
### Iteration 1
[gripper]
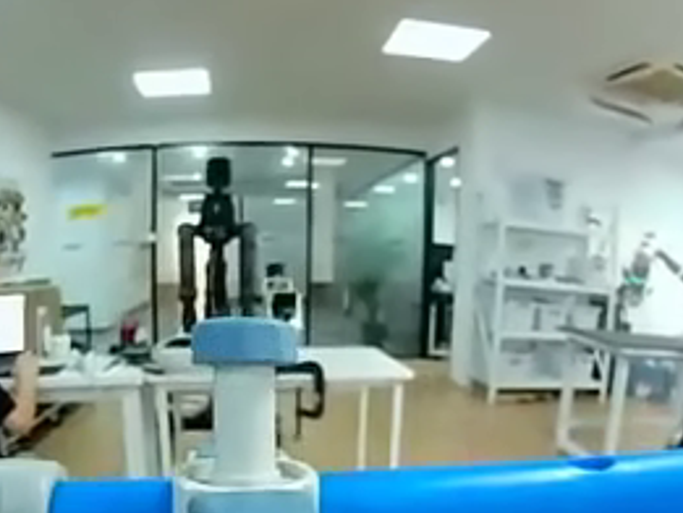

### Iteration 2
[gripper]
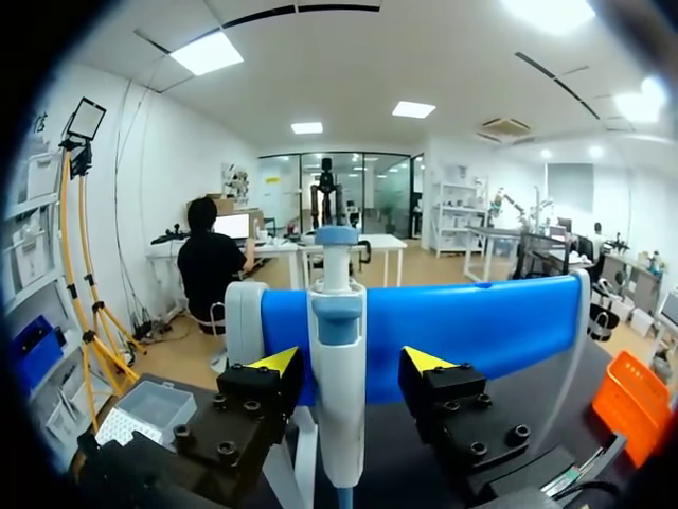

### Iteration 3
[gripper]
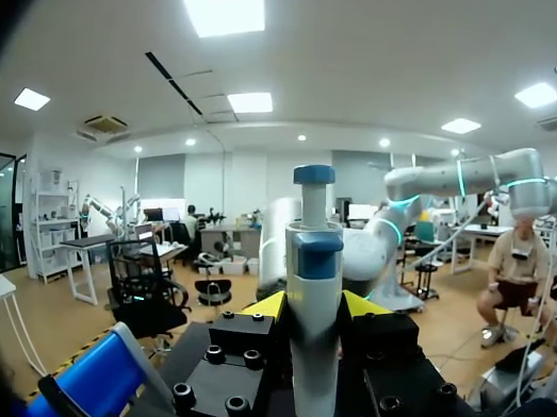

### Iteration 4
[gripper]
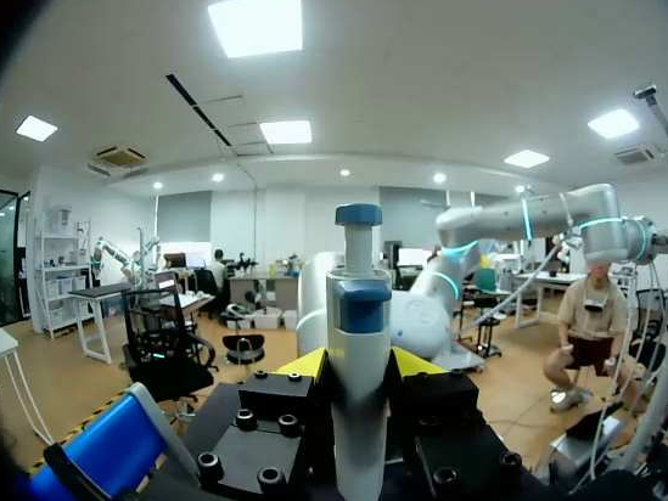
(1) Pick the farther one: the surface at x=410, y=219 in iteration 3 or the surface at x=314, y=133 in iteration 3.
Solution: surface at x=314, y=133 in iteration 3
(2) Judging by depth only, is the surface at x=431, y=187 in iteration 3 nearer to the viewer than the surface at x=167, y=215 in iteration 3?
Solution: yes
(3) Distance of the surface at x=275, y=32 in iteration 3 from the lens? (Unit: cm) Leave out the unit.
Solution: 154
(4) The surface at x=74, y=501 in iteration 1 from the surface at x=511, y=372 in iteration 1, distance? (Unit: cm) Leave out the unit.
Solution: 458
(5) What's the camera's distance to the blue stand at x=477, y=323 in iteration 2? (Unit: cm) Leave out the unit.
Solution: 12
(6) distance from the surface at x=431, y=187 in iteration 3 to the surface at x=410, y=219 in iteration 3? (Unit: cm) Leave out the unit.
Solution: 11
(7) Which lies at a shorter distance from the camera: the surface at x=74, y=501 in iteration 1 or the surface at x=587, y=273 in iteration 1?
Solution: surface at x=74, y=501 in iteration 1
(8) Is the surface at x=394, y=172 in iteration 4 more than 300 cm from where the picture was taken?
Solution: yes
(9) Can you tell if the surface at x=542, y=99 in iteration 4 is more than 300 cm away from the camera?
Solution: no
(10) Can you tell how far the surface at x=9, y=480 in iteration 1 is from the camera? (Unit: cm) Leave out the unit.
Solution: 9
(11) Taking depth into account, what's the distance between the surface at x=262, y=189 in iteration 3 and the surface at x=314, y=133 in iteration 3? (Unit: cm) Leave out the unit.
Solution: 183
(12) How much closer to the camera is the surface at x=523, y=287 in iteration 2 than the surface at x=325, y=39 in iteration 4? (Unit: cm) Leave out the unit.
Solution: 127
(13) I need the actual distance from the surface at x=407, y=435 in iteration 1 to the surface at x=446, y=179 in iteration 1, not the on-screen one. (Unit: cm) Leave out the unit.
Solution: 312
